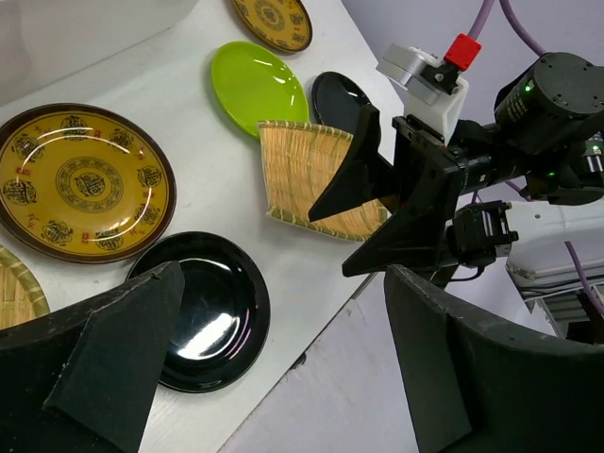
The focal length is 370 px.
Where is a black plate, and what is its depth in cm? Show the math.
Position in the image: (221, 329)
Edges: (181, 233), (228, 383)
Size in the image = sqrt((228 - 181)^2 + (383 - 233)^2) = 157 px
Real size: about 14.8 cm
Depth = focal length * real size / size in the image = 370 * 14.8 / 157 = 34.9 cm
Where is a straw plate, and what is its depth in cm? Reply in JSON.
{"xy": [303, 153], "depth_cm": 50.1}
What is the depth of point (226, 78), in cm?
46.6
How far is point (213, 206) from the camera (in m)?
0.41
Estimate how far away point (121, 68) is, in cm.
39.1
